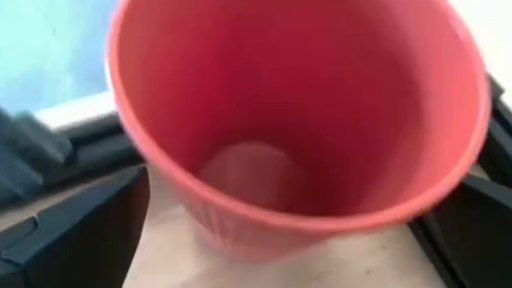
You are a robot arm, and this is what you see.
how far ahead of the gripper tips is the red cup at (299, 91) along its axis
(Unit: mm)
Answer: 41
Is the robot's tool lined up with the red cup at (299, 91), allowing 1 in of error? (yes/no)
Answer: yes
